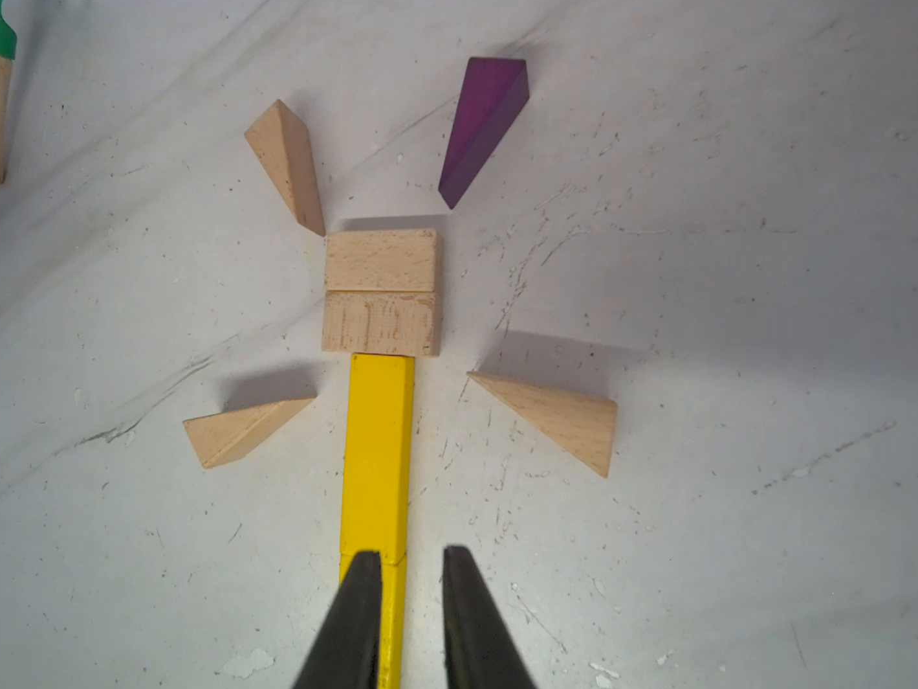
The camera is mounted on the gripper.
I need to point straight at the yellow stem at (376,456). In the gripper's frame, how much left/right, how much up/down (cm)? Left: 1.7cm; down: 6.4cm.
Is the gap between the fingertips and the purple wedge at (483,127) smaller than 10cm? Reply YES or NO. NO.
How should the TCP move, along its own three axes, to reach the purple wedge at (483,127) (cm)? Right: 3.4cm; up: 7.4cm; forward: 16.3cm.
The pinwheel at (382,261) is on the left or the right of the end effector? Left.
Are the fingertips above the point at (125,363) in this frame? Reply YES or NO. NO.
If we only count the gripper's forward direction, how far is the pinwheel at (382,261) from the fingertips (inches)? 5.9in.
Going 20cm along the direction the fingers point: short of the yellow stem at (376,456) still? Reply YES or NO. NO.
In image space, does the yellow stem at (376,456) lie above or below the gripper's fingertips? Above.
